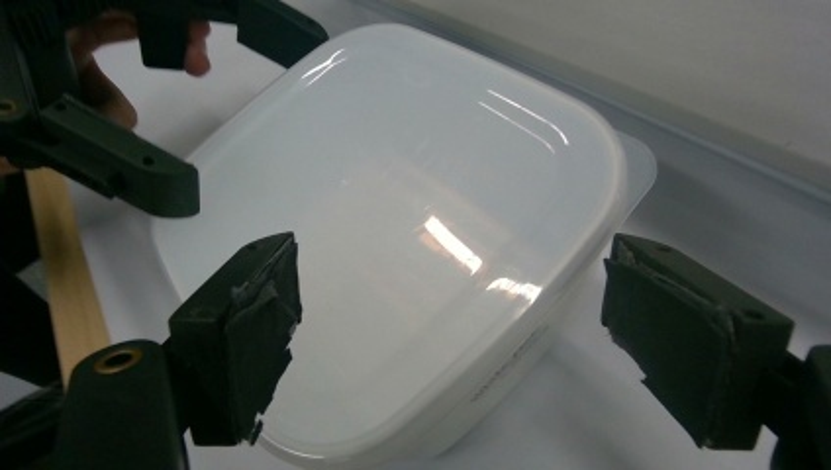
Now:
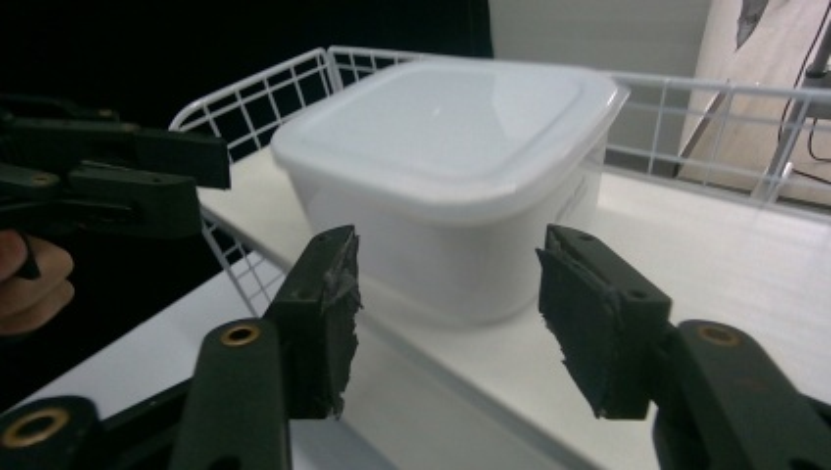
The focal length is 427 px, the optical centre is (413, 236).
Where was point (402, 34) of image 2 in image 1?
out of view
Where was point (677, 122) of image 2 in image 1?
out of view
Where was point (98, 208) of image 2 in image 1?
moved
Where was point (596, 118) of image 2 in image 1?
moved
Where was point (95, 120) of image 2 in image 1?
moved
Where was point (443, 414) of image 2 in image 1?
out of view
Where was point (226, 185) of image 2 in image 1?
moved
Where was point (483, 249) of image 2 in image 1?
moved
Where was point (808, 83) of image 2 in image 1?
out of view
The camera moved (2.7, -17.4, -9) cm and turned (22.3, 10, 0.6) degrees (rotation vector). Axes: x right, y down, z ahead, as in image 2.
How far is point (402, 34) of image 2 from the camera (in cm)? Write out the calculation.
Match in image 1: out of view, so can't triangulate
Depth ≈ 138.9 cm
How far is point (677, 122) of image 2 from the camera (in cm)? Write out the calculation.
Match in image 1: out of view, so can't triangulate
Depth ≈ 150.4 cm
